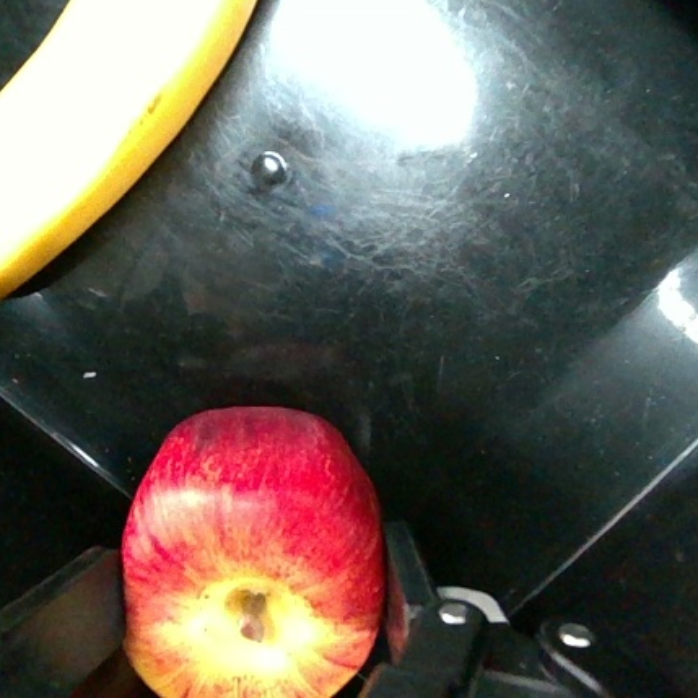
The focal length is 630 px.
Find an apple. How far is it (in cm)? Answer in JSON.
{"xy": [254, 552], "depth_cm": 13.4}
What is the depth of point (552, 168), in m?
0.174
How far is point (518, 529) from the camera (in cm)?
19.7
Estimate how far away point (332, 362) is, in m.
0.190
